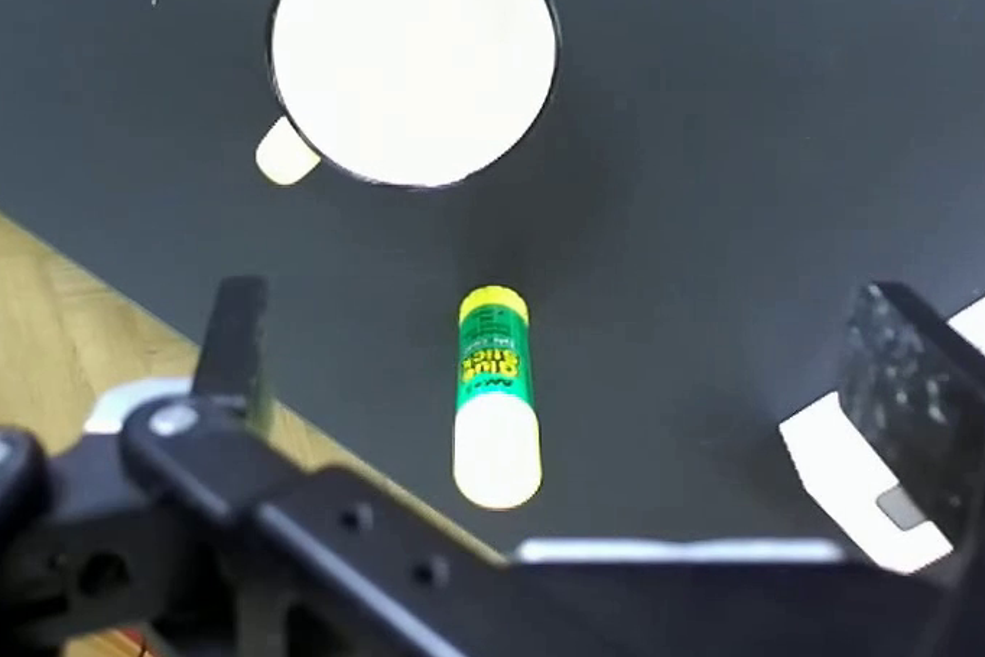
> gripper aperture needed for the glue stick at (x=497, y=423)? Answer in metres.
0.027 m
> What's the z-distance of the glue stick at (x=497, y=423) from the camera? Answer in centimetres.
That's 38.2 cm.
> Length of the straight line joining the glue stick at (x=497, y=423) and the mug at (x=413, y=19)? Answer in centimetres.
About 14.9 cm.
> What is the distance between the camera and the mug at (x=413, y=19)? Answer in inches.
Its depth is about 13.2 in.
